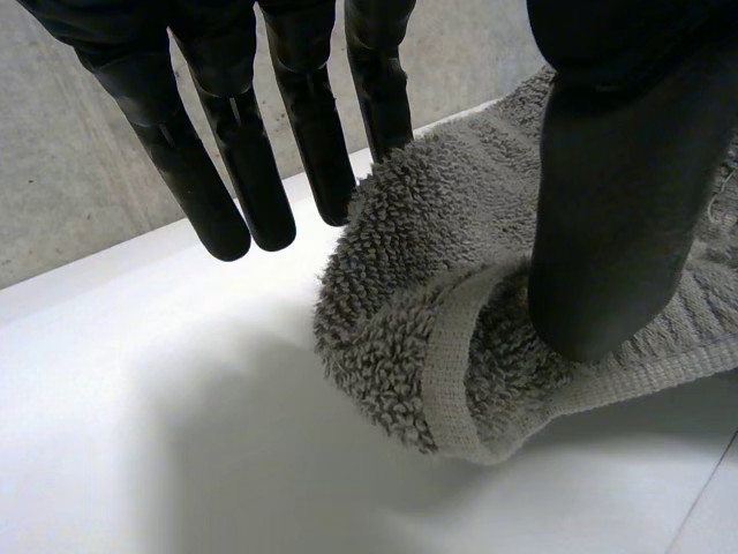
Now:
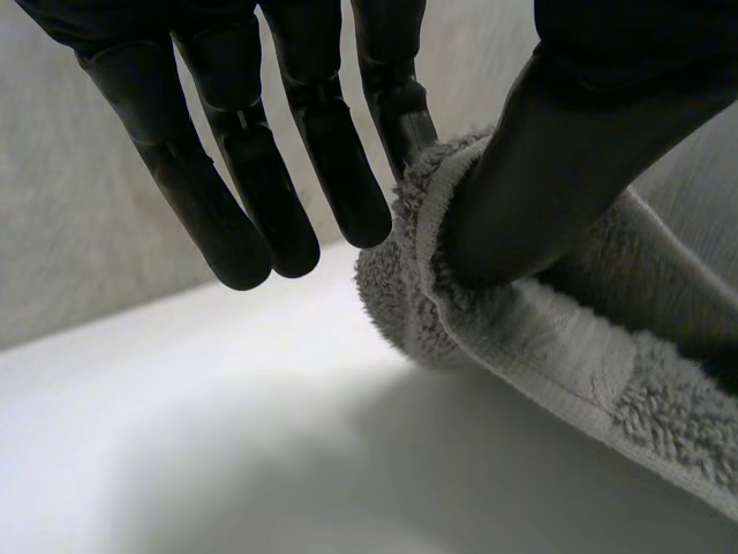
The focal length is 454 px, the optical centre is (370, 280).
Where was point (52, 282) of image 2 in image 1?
[37, 217]
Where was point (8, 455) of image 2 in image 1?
[24, 363]
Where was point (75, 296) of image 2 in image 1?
[63, 231]
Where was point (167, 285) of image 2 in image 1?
[156, 216]
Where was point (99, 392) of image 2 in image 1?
[104, 306]
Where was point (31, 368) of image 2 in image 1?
[31, 299]
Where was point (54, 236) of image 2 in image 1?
[31, 168]
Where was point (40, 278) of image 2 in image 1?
[24, 214]
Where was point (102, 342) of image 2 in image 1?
[98, 270]
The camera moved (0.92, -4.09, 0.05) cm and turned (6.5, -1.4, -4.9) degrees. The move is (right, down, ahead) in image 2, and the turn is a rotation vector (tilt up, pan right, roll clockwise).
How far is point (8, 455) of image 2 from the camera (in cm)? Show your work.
Same point in image 1: (24, 363)
Lens distortion: small
With the camera's turn undone = (24, 363) rotated by (-6.5, 1.4, 4.9) degrees = (25, 385)
Shift in y = 385 - 455 = -70 px
Pixels from centre = 385 - 280 = 105 px
Depth = (focal length · move down - pixels from centre · move ahead) / shift = (454 · (-4.09) - 105 · 0.05) / (-70) = (-1856.86 - 5.25) / (-70) = -1862.11 / (-70) = 26.6 cm
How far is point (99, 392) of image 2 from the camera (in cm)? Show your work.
Same point in image 1: (104, 306)
Lens distortion: small
With the camera's turn undone = (104, 306) rotated by (-6.5, 1.4, 4.9) degrees = (113, 335)
Shift in y = 335 - 392 = -57 px
Pixels from centre = 335 - 280 = 55 px
Depth = (focal length · move down - pixels from centre · move ahead) / shift = (454 · (-4.09) - 55 · 0.05) / (-57) = (-1856.86 - 2.75) / (-57) = -1859.61 / (-57) = 32.6 cm
